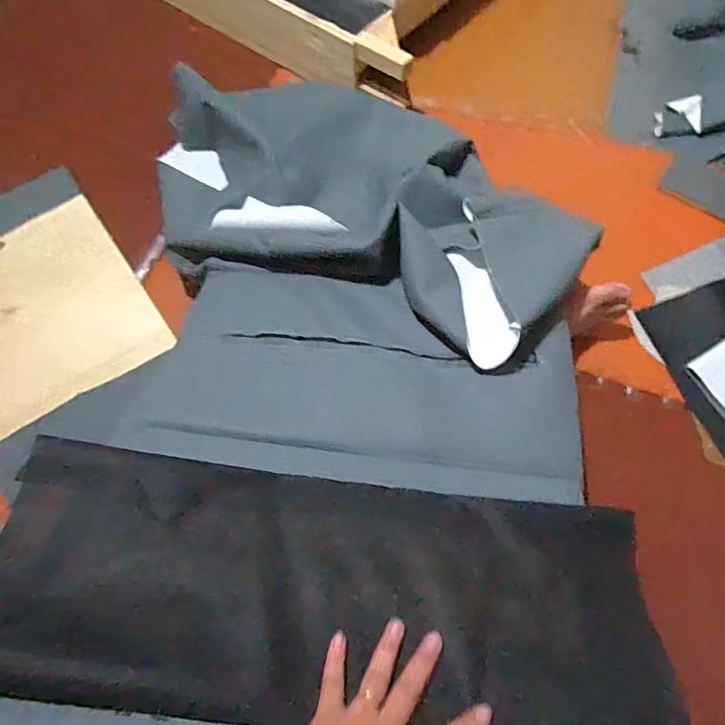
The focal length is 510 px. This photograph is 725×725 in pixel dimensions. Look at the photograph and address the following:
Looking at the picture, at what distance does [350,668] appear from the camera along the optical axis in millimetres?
417

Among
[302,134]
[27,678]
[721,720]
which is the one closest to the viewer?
[27,678]

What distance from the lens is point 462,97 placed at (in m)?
1.02

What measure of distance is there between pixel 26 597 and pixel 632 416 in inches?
29.63

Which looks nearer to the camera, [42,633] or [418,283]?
[42,633]

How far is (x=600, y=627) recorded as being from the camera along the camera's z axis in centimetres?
46.0

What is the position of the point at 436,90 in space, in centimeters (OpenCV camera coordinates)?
(15.5, -52.9, 102.5)

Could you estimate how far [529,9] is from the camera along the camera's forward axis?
3.401ft

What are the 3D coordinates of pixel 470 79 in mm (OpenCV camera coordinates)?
(223, -558, 1030)

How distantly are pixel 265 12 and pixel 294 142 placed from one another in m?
0.44

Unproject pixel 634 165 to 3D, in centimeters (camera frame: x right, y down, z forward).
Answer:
(51.0, -36.3, 91.4)

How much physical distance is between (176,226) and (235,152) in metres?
0.16

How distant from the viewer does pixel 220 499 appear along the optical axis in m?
0.53

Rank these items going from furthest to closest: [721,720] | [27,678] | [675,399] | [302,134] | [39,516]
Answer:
1. [302,134]
2. [675,399]
3. [721,720]
4. [39,516]
5. [27,678]

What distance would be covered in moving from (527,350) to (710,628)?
43.3 centimetres

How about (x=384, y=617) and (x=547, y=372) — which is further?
(x=547, y=372)

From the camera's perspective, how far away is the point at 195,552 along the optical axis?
1.648ft

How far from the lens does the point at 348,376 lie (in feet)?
2.24

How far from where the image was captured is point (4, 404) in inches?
32.54

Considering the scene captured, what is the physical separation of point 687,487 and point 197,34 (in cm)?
135.6

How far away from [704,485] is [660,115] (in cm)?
69.7

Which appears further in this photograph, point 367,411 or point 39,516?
point 367,411

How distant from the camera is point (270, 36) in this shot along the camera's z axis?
1173mm
